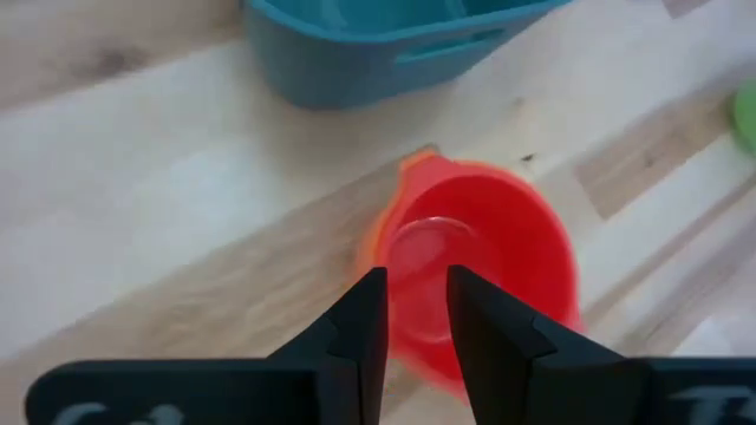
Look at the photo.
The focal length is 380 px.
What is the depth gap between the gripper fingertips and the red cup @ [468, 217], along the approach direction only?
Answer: 7.6 cm
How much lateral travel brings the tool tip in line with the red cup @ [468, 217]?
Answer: right by 3.1 cm
